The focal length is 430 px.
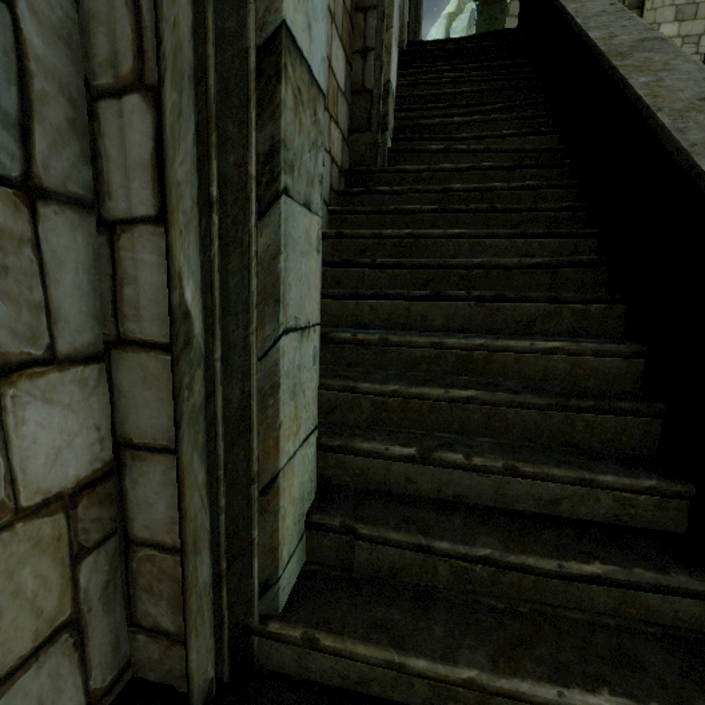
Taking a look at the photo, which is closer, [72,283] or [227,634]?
[72,283]

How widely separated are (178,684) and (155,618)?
247mm

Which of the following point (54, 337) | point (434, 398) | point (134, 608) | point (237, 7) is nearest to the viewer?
point (54, 337)

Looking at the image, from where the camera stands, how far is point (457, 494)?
191 centimetres

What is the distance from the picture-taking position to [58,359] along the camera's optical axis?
42.2 inches

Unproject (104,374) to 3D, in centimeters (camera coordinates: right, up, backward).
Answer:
(-74, -7, -123)

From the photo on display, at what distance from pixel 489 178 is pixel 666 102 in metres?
1.60

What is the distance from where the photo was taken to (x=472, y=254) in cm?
321

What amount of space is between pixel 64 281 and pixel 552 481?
1887 mm

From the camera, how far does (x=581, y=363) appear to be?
2.29m

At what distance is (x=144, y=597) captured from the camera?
133 cm

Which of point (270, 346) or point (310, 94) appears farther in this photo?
point (310, 94)

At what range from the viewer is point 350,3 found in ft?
13.1

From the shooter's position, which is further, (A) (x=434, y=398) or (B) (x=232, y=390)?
(A) (x=434, y=398)

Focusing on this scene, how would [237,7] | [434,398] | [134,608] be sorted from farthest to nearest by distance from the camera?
[434,398]
[134,608]
[237,7]

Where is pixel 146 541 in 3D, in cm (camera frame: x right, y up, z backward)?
(-66, -61, -129)

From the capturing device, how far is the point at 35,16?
39.3 inches

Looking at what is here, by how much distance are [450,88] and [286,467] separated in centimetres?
612

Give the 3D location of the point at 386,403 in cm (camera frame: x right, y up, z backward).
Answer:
(17, -28, -224)

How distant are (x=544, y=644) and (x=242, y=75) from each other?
197 centimetres

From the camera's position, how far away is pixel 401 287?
3.05 metres

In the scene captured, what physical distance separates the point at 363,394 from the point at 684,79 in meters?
2.62

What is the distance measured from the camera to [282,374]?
4.42ft
